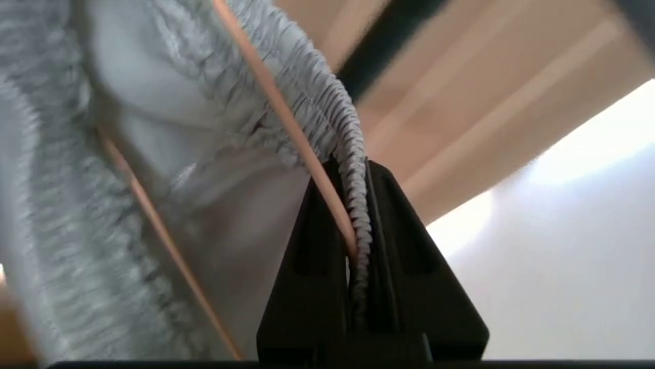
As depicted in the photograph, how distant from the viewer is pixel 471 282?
865 mm

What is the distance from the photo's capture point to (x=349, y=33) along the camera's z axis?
48.4 centimetres
